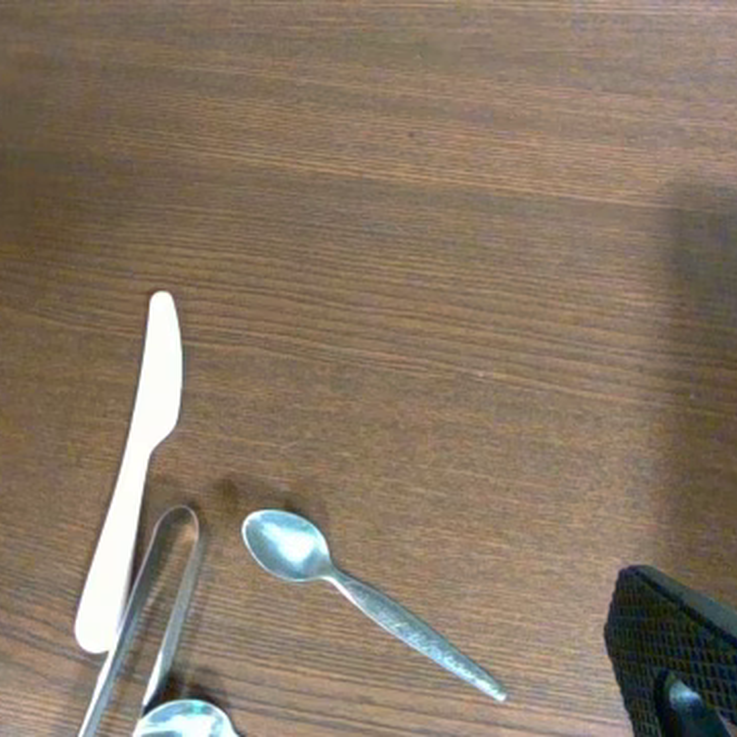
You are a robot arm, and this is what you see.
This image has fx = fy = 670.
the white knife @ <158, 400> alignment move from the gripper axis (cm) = left: 7 and down: 9
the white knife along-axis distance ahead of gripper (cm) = 23
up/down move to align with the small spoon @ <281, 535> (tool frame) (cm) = down: 13
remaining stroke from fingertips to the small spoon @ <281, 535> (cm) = 17
